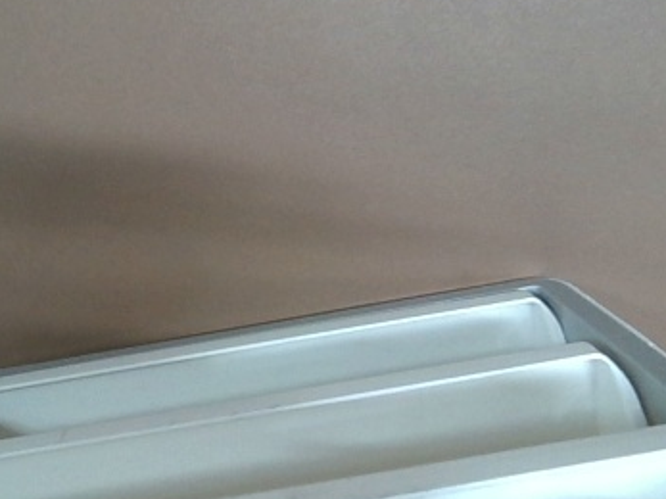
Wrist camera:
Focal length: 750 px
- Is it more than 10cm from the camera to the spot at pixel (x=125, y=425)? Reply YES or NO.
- YES
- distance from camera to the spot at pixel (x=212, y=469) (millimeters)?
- 239mm.
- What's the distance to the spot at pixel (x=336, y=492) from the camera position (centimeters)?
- Roughly 17.6cm from the viewpoint.
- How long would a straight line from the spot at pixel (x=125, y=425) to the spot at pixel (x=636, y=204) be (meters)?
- About 0.226m.
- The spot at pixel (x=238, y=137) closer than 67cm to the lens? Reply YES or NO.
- YES
